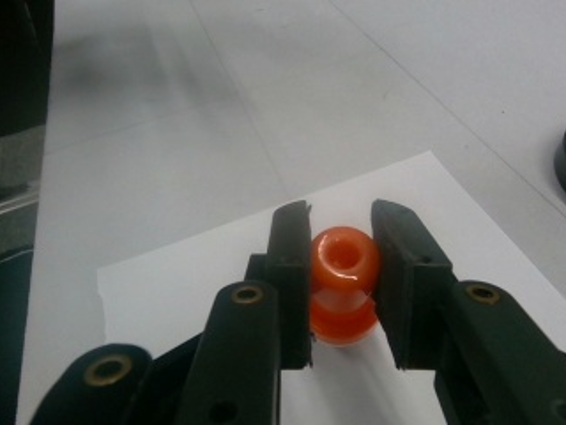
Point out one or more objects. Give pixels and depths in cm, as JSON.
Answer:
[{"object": "small orange stamp", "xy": [344, 285], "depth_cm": 8.1}]

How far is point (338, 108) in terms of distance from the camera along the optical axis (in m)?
0.199

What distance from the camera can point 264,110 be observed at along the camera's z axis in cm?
20.7

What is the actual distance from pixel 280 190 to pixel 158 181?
59mm

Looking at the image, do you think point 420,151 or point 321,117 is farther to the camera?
point 321,117

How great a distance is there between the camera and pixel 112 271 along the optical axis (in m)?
0.155

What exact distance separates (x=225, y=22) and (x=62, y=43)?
0.394 feet

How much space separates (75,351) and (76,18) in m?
0.282

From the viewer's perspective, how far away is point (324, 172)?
172 mm

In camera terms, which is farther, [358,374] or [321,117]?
[321,117]

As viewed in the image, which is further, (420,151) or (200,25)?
(200,25)

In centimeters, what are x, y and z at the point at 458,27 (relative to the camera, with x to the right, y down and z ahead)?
(11.1, -11.6, 23.3)

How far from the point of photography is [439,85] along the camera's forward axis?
0.199 meters

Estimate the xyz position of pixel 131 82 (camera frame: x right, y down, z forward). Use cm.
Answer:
(-9.3, -8.0, 24.3)

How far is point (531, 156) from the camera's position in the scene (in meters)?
0.160

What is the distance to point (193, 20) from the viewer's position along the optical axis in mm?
286

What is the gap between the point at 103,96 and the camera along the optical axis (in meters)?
0.238

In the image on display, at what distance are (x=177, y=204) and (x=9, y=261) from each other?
16.0cm
